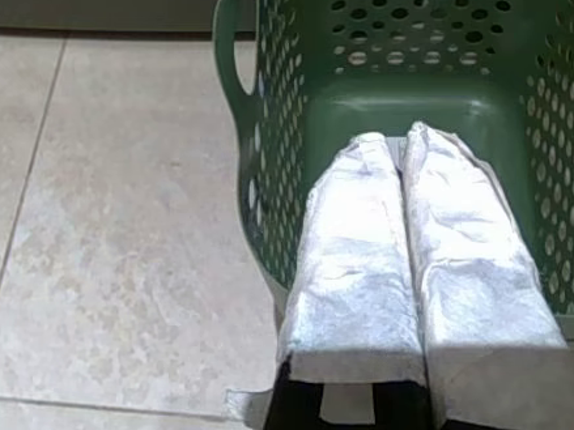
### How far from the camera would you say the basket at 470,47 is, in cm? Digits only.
80.6

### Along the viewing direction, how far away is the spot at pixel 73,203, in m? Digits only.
0.819

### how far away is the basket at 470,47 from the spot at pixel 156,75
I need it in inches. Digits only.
12.6

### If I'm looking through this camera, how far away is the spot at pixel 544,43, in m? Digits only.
0.740

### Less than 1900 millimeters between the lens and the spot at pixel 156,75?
Yep.

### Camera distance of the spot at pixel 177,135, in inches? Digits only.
33.3

